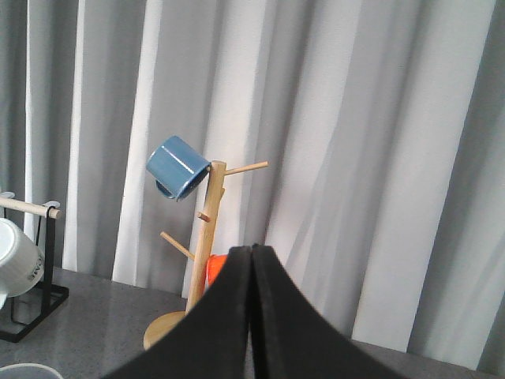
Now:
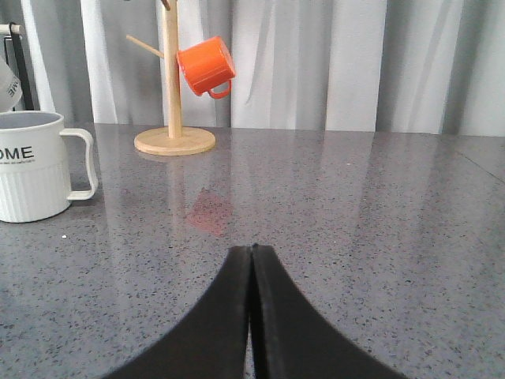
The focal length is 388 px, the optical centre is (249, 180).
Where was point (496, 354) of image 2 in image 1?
out of view
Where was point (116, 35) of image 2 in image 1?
[153, 203]
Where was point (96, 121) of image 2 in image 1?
[114, 280]
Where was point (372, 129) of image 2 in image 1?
[404, 349]
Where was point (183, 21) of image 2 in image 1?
[221, 207]
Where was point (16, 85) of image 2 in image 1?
[39, 267]
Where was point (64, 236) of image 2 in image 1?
out of view
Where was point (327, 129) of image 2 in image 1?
[355, 335]
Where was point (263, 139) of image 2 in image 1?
hidden
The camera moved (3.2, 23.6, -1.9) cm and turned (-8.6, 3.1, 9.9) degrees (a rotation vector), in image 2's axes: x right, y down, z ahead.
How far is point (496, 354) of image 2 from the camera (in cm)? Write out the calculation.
Same point in image 1: out of view, so can't triangulate
Depth ≈ 24.9 cm
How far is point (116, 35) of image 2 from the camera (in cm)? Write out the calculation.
Same point in image 1: (153, 203)
Lens distortion: small
Corrected for the turn = (153, 203) rotated by (8.6, -3.1, -9.9) degrees = (131, 163)
Parallax in y = 163 - 35 = 128 px
Pixels from centre = 163 - 180 = -17 px
Depth = (focal length * move down - pixels from centre * move ahead) / parallax = (388 * 23.6 - (-17) * (-1.9)) / 128 = (9156.8 - 32.3) / 128 = 9124.5 / 128 = 71.3 cm
